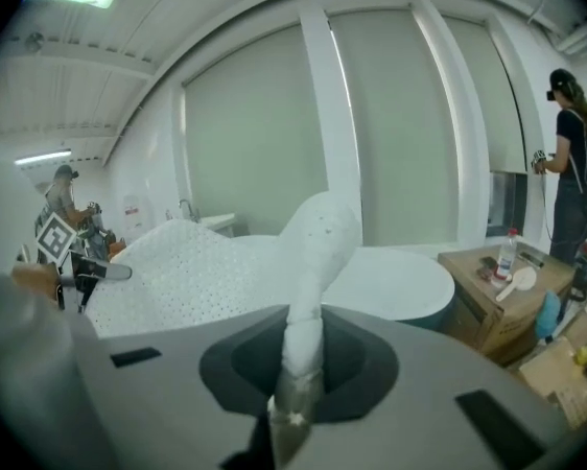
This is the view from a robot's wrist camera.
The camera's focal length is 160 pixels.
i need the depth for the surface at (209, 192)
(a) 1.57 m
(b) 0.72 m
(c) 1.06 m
(a)
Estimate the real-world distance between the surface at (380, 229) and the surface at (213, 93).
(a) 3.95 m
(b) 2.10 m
(b)
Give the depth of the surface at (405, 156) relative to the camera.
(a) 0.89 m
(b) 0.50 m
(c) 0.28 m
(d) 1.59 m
(a)
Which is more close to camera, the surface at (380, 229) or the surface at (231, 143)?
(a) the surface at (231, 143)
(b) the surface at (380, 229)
(b)
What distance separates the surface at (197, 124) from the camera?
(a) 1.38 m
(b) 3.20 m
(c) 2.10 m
(a)
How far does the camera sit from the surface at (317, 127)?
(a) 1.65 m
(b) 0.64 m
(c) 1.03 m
(c)
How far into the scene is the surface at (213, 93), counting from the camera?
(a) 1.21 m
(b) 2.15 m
(a)
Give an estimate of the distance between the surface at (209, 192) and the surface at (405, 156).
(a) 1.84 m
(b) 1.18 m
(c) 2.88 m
(a)
